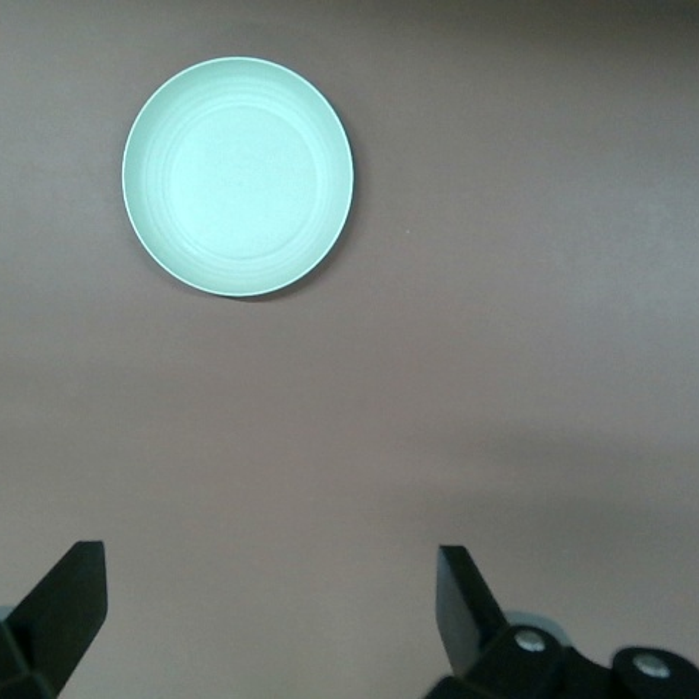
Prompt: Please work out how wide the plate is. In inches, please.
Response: 9

